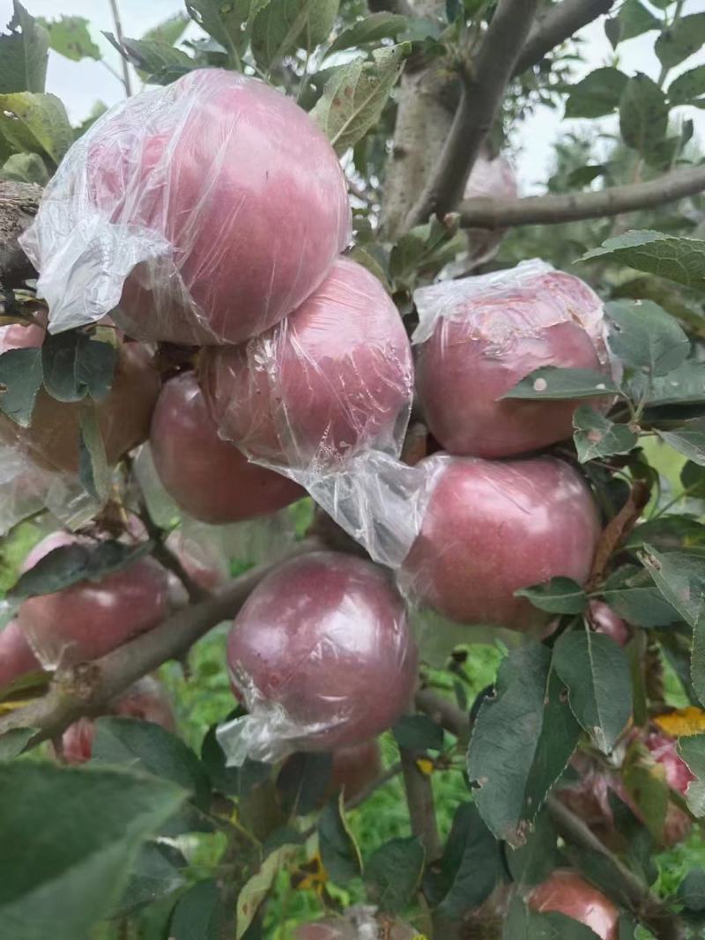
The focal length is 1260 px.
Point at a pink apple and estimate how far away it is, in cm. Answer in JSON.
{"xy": [318, 377], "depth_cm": 46.5}
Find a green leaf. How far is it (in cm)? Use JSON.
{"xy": [74, 566], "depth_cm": 59.6}
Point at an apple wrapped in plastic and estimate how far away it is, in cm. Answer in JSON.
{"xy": [192, 212], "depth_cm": 43.4}
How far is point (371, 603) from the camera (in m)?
0.536
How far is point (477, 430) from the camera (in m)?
0.508
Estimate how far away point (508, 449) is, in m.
0.516
